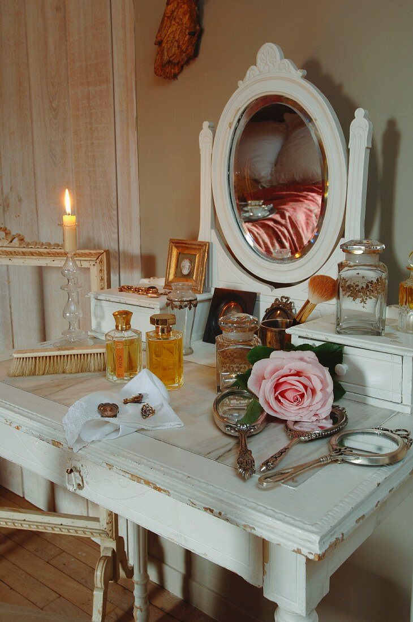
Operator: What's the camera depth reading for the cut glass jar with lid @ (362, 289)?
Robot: 1.30 m
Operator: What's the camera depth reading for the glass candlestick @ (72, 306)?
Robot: 1.70 m
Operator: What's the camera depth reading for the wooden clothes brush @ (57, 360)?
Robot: 1.43 m
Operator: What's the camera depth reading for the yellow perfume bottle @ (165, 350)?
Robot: 1.36 m
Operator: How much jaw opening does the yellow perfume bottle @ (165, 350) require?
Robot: 0.06 m
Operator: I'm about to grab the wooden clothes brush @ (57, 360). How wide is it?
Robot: 0.04 m
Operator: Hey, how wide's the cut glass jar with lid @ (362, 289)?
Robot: 0.07 m
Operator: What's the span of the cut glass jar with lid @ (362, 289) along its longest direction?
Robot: 0.14 m
